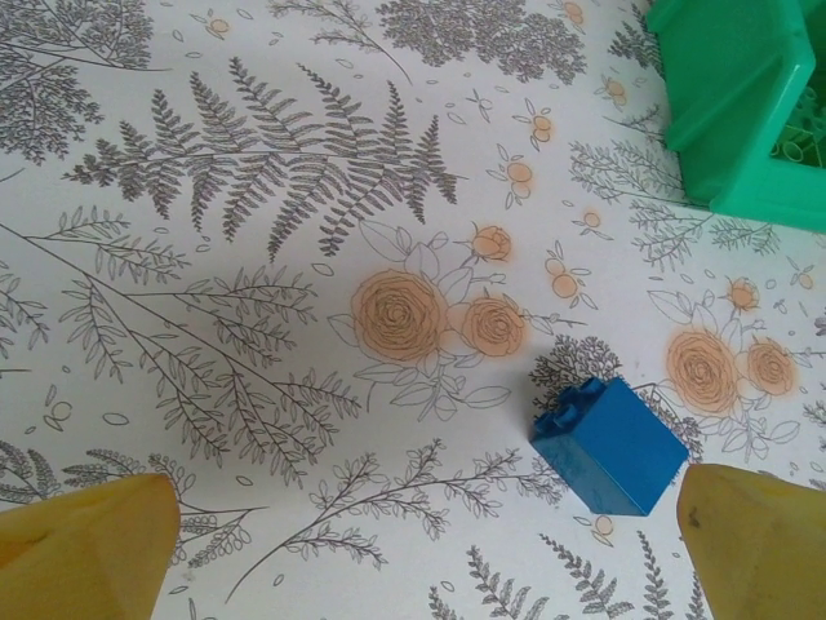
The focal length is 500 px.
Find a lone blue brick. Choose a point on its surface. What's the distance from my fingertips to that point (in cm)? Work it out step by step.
Where the fingertips would meet: at (427, 495), depth ≈ 9.4 cm
Lone blue brick: at (607, 446), depth ≈ 17.5 cm
Ahead = object depth − fingertip depth = 17.5 − 9.4 = 8.1 cm
Right of the fingertips ≈ 6.5 cm
Down from the fingertips ≈ 1.3 cm
Distance = √(ahead² + right² + down²) = √(8.1² + 6.5² + 1.3²) = 10.5 cm
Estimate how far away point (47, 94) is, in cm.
19.9
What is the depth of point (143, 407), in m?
0.17
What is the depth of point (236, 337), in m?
0.19
